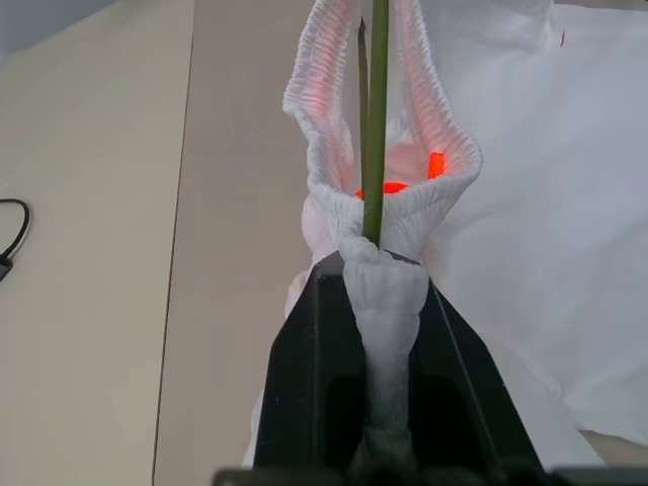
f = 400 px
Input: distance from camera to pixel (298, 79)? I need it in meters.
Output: 0.130 meters
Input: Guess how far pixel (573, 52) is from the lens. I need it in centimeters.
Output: 27.8 centimeters
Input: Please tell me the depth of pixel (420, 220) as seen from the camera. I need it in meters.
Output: 0.086 meters
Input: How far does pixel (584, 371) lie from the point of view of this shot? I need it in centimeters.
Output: 18.2 centimeters
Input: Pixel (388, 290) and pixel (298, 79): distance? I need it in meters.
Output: 0.094 meters
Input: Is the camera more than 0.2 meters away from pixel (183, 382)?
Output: yes
